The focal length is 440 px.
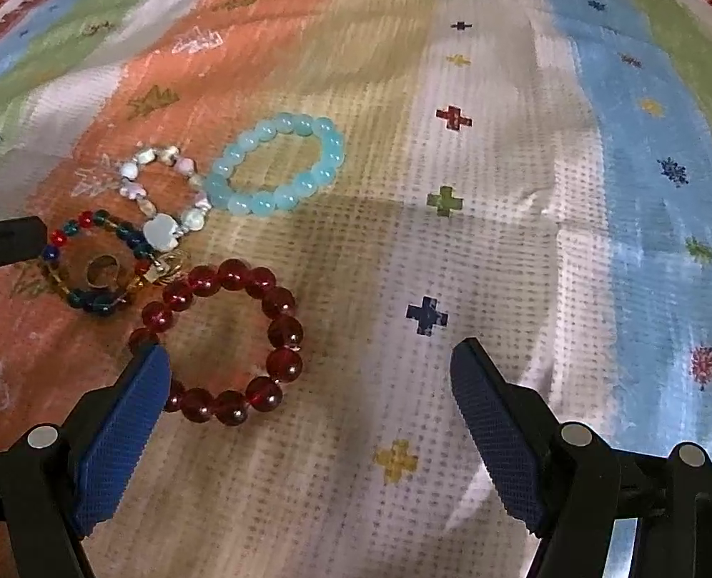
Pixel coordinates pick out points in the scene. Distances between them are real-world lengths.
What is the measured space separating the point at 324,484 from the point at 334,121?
176 millimetres

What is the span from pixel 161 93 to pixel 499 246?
0.738 feet

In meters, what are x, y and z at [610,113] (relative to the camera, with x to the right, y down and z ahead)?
(0.159, -0.102, 0.222)

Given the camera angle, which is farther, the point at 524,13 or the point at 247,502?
the point at 524,13

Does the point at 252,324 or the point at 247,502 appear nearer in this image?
the point at 247,502

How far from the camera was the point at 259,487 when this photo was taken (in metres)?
0.142

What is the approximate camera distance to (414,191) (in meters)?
0.197

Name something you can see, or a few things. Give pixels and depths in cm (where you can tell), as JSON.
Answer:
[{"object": "red bracelet", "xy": [222, 341]}, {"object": "striped cloth", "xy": [533, 198], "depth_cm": 19.3}]

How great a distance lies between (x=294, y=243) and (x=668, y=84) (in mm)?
303

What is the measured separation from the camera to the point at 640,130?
0.216 meters

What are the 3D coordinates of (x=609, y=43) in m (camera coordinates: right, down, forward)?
(0.208, -0.185, 0.266)

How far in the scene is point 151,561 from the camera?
4.95 inches

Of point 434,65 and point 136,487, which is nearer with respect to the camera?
point 136,487

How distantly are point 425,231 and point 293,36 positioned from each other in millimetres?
186

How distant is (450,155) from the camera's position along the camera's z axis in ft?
0.679

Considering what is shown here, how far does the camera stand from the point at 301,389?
0.160 m

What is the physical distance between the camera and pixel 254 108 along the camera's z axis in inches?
9.11

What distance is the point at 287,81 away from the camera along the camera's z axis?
242mm
